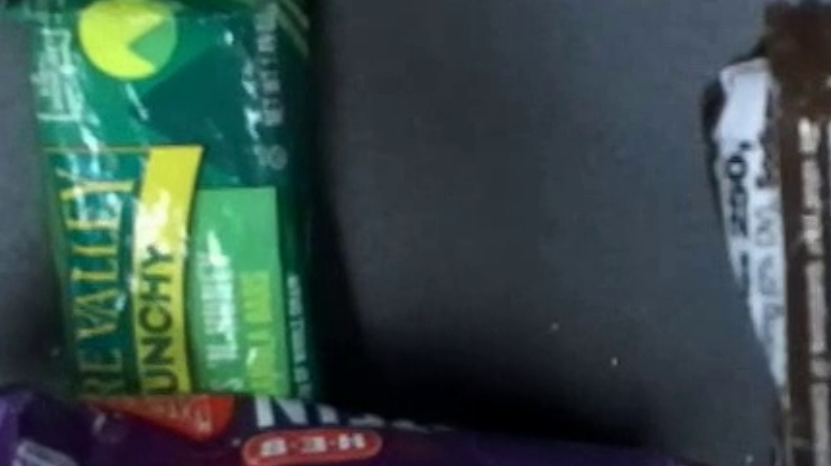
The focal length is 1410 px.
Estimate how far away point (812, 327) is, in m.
0.137
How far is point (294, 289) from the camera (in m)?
0.234
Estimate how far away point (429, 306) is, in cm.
25.9
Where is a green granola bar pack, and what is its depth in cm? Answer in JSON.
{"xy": [169, 24], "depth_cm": 21.6}
